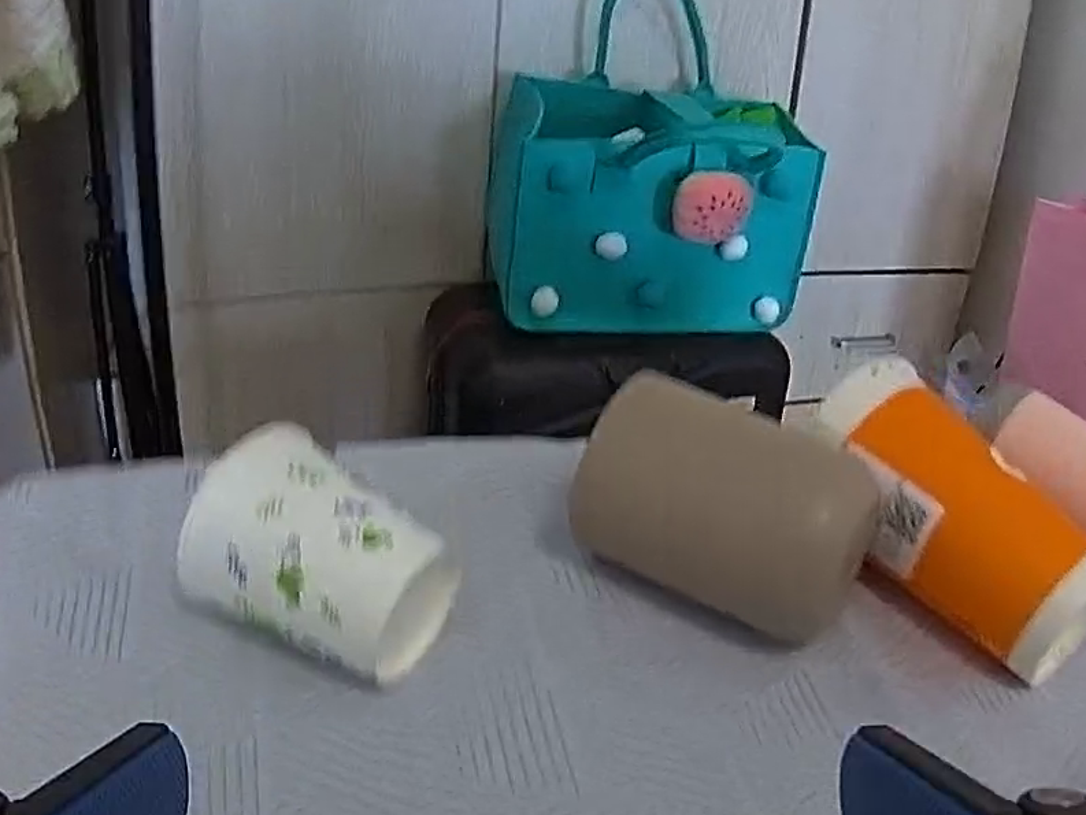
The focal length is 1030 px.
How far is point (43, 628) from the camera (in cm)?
34.9
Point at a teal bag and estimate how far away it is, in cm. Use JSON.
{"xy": [608, 240], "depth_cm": 88.2}
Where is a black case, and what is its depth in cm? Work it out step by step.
Pixel: (493, 381)
Endpoints: (428, 359), (789, 368)
Size in the image = √((789 − 428)² + (368 − 359)²) = 361 px
Physical size ≈ 35.6 cm
Distance from the camera = focal length × physical size / size in the image = 1030 × 35.6 / 361 = 101.6 cm
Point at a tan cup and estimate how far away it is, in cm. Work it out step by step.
Pixel: (737, 511)
Endpoints: (589, 441), (860, 567)
Size in the image = √((860 − 589)² + (567 − 441)²) = 299 px
Physical size ≈ 11.0 cm
Distance from the camera = focal length × physical size / size in the image = 1030 × 11.0 / 299 = 37.9 cm
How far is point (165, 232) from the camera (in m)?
0.950
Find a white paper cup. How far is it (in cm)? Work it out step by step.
Pixel: (288, 548)
Endpoints: (197, 491), (449, 606)
Size in the image = √((449 − 197)² + (606 − 491)²) = 277 px
Physical size ≈ 9.5 cm
Distance from the camera = focal length × physical size / size in the image = 1030 × 9.5 / 277 = 35.3 cm
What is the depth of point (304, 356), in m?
1.067
